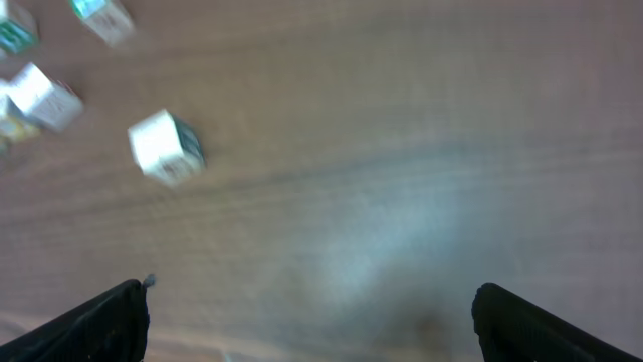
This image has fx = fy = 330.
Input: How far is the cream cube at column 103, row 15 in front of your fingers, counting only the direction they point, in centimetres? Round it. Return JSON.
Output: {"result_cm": 23}
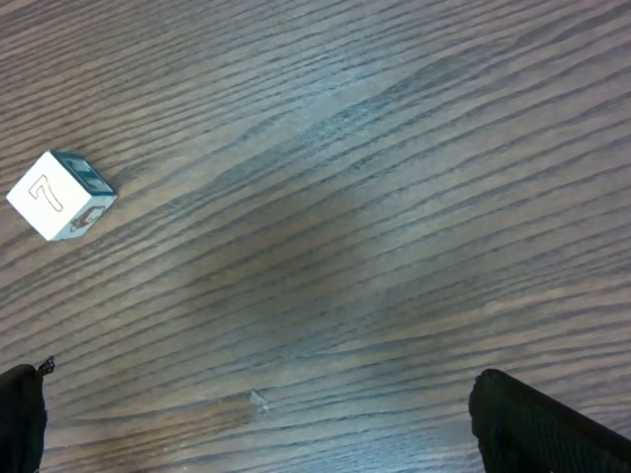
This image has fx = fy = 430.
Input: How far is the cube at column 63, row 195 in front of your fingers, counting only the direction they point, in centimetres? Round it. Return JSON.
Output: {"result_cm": 11}
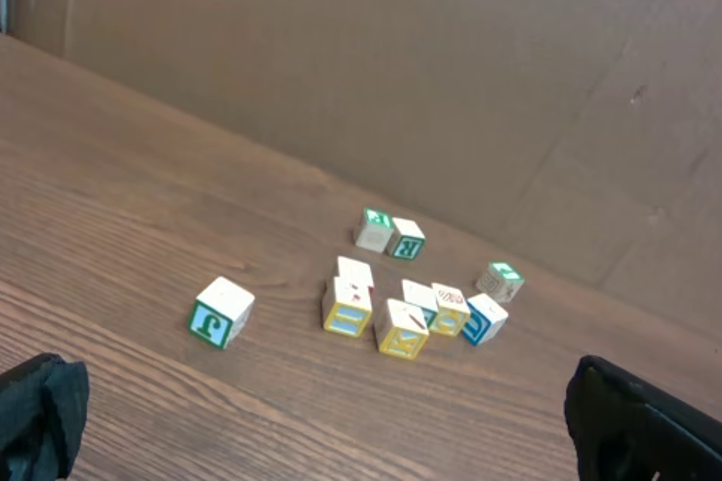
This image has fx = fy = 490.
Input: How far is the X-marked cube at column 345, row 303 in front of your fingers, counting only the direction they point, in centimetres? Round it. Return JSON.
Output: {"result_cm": 22}
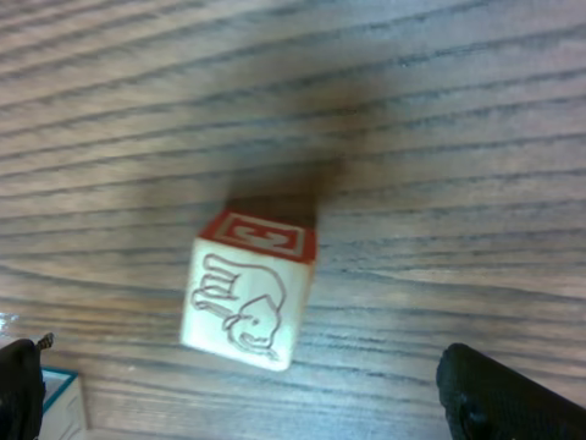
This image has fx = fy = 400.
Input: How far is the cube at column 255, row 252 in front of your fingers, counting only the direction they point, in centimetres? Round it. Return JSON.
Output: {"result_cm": 1}
